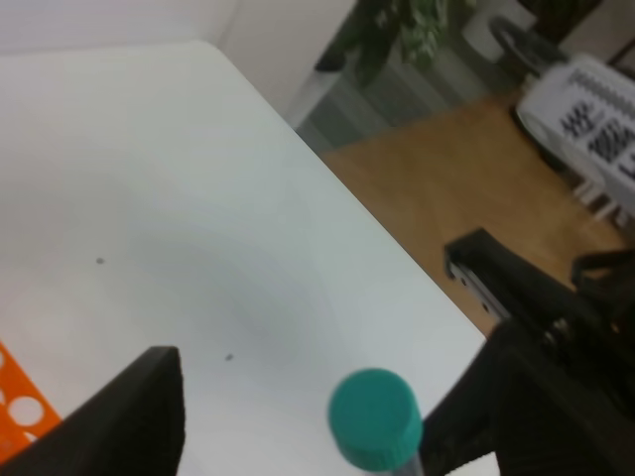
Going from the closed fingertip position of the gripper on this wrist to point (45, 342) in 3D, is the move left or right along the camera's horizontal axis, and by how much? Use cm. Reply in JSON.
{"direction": "left", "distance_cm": 18.4}

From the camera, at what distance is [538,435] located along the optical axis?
0.332 ft

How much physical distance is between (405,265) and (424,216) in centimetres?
175.4

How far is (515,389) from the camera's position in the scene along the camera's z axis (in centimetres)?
11.0

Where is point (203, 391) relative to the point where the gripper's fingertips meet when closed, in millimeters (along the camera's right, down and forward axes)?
(-89, 77, 311)

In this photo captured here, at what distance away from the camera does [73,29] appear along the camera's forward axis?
550 mm

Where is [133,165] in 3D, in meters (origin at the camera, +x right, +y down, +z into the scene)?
(-0.165, -0.067, 0.527)

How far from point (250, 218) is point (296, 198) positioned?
6.9 cm

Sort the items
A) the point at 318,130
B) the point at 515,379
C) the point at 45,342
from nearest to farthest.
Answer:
the point at 515,379, the point at 45,342, the point at 318,130

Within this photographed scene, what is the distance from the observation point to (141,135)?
554 millimetres

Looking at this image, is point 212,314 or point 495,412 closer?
point 495,412

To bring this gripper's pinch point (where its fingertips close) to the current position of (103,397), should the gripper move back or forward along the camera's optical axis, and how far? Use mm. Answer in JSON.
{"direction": "back", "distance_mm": 25}

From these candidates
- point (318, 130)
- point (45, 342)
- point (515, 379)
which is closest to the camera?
point (515, 379)

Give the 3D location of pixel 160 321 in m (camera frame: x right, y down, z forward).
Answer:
(-0.121, 0.060, 0.449)

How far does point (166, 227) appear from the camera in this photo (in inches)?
19.91

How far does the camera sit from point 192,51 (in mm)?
675

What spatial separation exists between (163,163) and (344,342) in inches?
9.07

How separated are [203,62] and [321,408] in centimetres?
40.5

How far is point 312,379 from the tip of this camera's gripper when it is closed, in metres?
0.376

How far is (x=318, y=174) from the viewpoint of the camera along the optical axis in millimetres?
660

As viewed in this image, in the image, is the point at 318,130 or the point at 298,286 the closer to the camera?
the point at 298,286

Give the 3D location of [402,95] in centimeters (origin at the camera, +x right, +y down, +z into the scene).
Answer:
(37.9, -69.7, 287.9)

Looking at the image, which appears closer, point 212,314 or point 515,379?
point 515,379

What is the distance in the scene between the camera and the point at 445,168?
8.856ft

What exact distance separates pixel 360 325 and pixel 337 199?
0.156 m

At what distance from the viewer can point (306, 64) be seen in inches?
38.63

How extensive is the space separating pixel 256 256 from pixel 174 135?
14.7 centimetres
